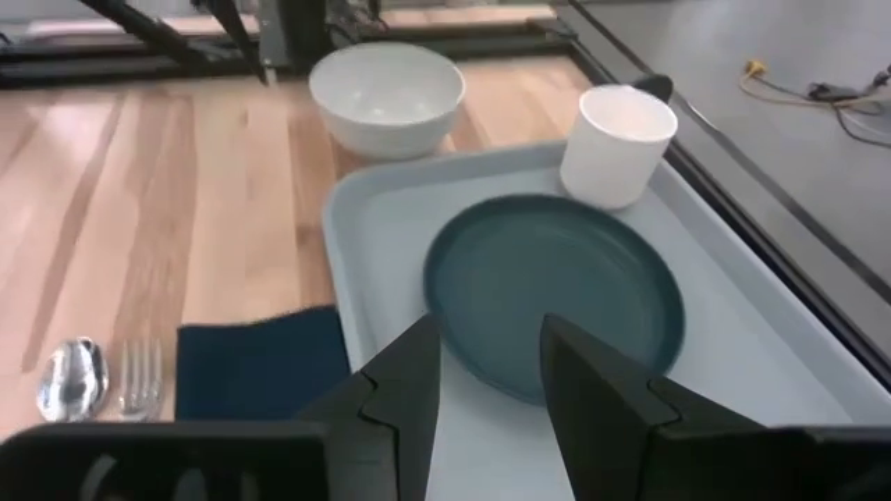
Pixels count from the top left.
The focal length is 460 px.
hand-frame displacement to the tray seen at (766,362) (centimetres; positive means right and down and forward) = [23.7, 14.8, 20.4]
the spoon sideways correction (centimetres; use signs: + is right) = -25.1
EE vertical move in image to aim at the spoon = down
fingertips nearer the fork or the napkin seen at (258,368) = napkin
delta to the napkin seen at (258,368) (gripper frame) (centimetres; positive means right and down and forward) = [-14.1, 12.6, 16.5]
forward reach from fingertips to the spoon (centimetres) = 14.2
